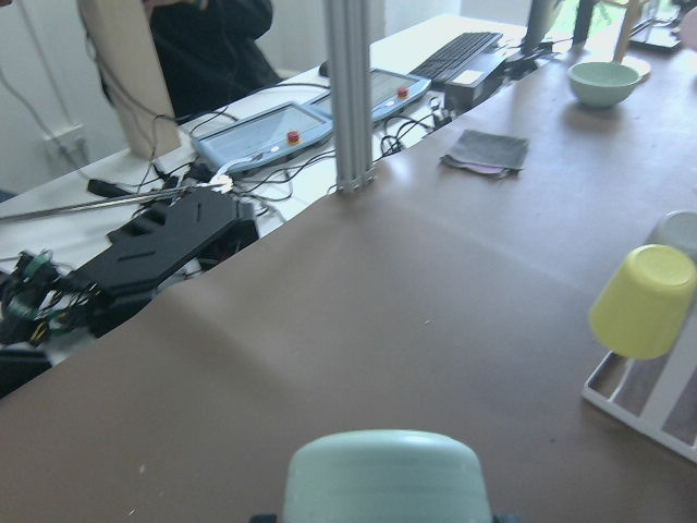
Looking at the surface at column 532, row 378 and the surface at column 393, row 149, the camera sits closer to the surface at column 532, row 378.
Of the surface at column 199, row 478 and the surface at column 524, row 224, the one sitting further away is the surface at column 524, row 224.
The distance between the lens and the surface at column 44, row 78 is 211.8 centimeters.
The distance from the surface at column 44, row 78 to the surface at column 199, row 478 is 222.3 centimeters.
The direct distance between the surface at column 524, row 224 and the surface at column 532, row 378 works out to 27.9 centimeters.
